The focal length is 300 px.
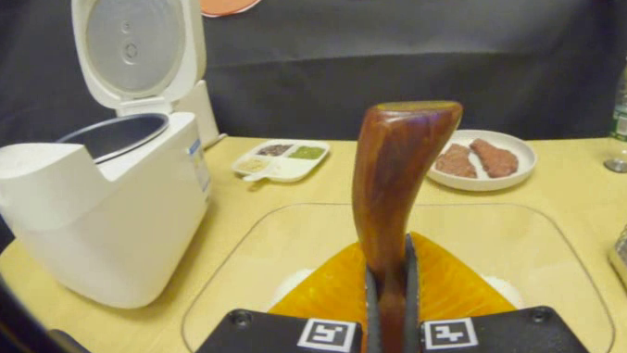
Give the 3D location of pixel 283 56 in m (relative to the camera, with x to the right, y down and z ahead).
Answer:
(-0.086, -0.333, 0.678)

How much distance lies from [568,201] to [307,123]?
61.9 centimetres

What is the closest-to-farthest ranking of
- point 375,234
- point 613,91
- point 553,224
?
point 375,234 < point 553,224 < point 613,91

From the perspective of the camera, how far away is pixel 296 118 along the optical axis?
750 mm

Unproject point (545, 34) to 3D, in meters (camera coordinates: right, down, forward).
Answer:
(0.529, -0.359, 0.444)

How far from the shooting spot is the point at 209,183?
392 mm

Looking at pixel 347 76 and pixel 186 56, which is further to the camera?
pixel 347 76

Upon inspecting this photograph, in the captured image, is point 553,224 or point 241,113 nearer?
point 553,224

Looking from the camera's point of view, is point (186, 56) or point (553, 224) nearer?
point (553, 224)

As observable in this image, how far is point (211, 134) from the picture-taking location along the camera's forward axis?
0.701 meters

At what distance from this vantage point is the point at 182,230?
0.974ft

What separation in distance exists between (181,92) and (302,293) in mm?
368

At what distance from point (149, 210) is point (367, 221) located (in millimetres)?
228

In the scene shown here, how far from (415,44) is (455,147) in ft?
0.973

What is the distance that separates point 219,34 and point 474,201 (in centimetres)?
74.6

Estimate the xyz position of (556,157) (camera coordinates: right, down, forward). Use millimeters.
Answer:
(445, -18, 411)

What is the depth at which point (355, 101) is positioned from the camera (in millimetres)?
685

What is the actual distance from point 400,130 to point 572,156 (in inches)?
22.34

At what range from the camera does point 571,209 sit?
0.910 feet

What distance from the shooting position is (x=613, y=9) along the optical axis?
1.037 ft

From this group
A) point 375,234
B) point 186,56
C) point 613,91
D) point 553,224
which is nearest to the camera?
point 375,234

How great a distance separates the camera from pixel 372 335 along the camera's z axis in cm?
7.1

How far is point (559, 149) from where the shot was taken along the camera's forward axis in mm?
439
